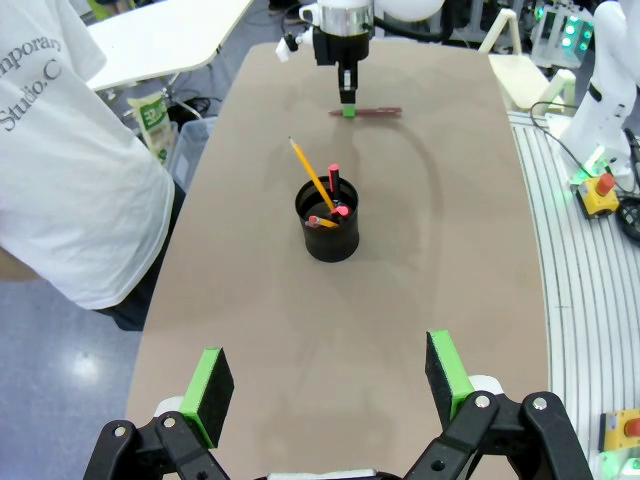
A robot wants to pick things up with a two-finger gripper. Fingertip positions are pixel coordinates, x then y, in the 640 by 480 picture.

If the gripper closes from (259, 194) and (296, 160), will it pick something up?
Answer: No

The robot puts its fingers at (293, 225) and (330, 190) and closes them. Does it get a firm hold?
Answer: Yes

